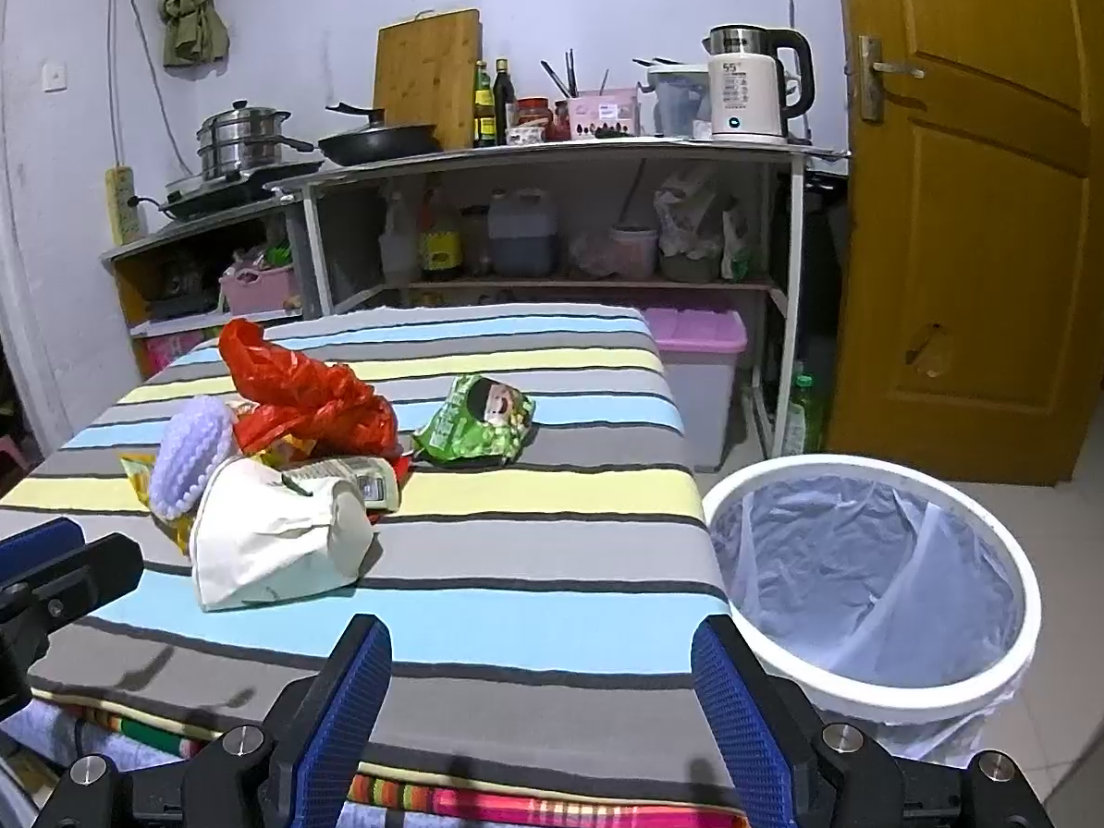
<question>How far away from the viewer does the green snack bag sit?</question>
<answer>0.347 m or so.</answer>
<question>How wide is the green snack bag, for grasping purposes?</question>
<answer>About 0.055 m, judging by the image.</answer>
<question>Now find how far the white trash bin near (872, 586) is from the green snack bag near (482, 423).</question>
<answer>0.350 m or so.</answer>
